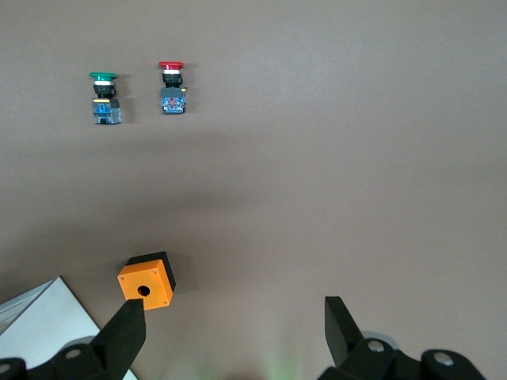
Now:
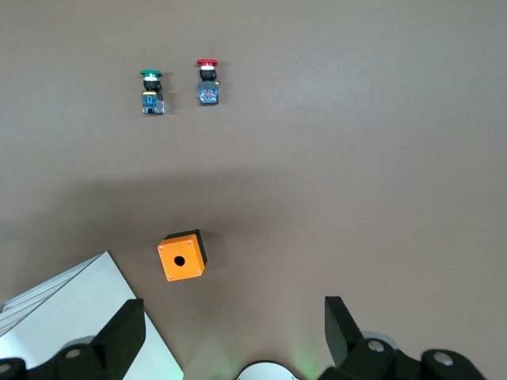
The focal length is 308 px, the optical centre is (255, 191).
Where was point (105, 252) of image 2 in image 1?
[58, 278]
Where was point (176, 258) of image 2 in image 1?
[139, 288]
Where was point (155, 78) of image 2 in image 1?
[108, 82]
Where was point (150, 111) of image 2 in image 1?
[104, 121]
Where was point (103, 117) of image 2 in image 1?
[46, 125]
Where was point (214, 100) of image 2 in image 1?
[180, 109]
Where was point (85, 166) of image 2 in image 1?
[27, 182]
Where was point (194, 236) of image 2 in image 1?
[160, 262]
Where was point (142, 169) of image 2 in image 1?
[98, 186]
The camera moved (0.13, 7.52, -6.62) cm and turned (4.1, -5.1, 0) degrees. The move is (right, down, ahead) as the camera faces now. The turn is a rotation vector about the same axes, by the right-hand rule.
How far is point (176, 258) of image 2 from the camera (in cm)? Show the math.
Same point in image 1: (139, 288)
Lens distortion: small
With the camera's turn undone = (139, 288) rotated by (-4.1, 5.1, 0) degrees = (167, 310)
Disparity in y = 310 - 258 = 52 px
Pixels from centre = 310 - 191 = 119 px
Depth = (focal length * move down - pixels from centre * move ahead) / disparity = (308 * 7.52 - 119 * (-6.62)) / 52 = (2316.16 - (-787.78)) / 52 = 3103.94 / 52 = 59.7 cm
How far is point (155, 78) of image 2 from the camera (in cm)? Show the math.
Same point in image 1: (108, 82)
Lens distortion: small
With the camera's turn undone = (108, 82) rotated by (-4.1, 5.1, 0) degrees = (143, 110)
Disparity in y = 110 - 78 = 32 px
Pixels from centre = 110 - 191 = -81 px
Depth = (focal length * move down - pixels from centre * move ahead) / disparity = (308 * 7.52 - (-81) * (-6.62)) / 32 = (2316.16 - 536.22) / 32 = 1779.94 / 32 = 55.6 cm
